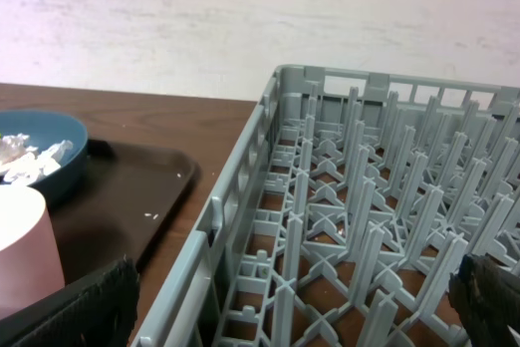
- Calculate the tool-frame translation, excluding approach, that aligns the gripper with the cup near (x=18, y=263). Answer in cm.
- 16.6 centimeters to the left, 6.4 centimeters down
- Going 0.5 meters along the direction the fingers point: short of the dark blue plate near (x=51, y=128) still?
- nope
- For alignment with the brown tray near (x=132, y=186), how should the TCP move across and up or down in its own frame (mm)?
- 183 millimeters to the left, 105 millimeters down
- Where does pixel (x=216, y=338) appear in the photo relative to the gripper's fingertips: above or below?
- below
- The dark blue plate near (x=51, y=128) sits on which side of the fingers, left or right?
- left
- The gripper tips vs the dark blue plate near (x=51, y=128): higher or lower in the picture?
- lower
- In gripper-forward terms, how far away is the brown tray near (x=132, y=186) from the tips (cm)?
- 25.4 centimeters
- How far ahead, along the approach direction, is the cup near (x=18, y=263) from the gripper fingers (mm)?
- 79 millimeters
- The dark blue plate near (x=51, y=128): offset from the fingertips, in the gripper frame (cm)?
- 30.0 centimeters to the left, 5.1 centimeters down, 30.8 centimeters forward
